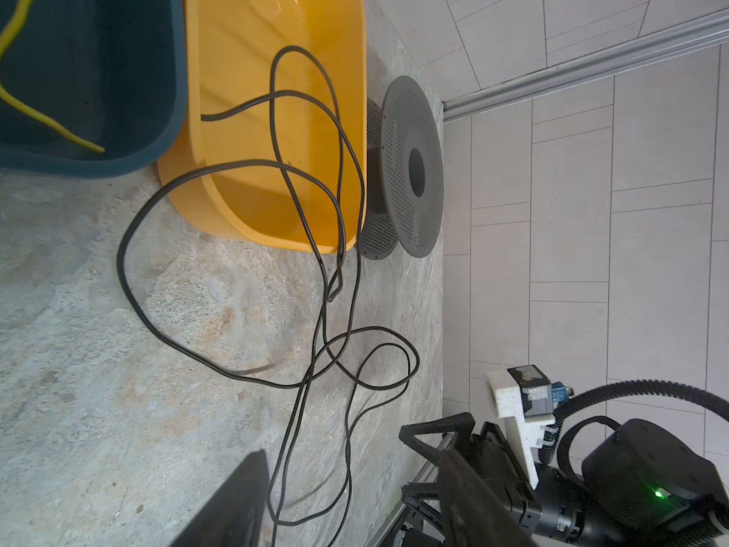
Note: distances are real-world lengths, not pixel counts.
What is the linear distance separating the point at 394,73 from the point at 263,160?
0.345 m

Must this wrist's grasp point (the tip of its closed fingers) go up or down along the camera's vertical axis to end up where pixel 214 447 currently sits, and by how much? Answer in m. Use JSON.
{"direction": "down", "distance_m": 0.068}

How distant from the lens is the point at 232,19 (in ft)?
0.792

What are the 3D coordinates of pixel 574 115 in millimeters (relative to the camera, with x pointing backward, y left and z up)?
(-642, -416, 290)

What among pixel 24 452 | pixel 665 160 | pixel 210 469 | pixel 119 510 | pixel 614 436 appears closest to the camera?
pixel 24 452

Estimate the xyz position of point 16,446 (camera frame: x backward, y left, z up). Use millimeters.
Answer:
(-135, 168, -78)

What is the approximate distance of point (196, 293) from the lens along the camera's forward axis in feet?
0.701

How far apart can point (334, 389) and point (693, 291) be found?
647 mm

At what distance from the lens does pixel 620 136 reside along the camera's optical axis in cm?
60.6

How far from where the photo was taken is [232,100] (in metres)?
0.240

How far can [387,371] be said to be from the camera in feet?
1.514

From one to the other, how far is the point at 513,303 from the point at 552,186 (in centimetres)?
24.2

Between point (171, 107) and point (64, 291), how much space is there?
0.106 meters

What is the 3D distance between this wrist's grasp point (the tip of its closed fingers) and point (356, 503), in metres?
0.373

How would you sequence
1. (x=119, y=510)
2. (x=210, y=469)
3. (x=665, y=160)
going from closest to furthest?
(x=119, y=510), (x=210, y=469), (x=665, y=160)

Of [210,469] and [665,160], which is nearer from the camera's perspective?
[210,469]

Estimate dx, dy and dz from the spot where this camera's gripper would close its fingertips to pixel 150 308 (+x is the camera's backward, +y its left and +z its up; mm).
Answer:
(-98, 132, 35)

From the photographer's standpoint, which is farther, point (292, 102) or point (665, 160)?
point (665, 160)

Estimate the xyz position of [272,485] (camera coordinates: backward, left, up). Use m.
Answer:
(-0.266, 0.084, -0.181)

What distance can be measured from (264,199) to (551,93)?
2.219 ft

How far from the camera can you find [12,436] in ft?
0.440

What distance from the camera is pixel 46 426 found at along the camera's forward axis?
0.145 metres

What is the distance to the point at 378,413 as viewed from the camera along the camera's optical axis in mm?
436

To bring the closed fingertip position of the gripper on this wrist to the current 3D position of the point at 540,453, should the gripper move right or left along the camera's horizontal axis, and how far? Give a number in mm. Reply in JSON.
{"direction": "right", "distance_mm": 159}

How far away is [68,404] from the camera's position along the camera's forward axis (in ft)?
0.499

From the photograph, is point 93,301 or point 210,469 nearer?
point 93,301

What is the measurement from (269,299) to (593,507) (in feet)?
1.075
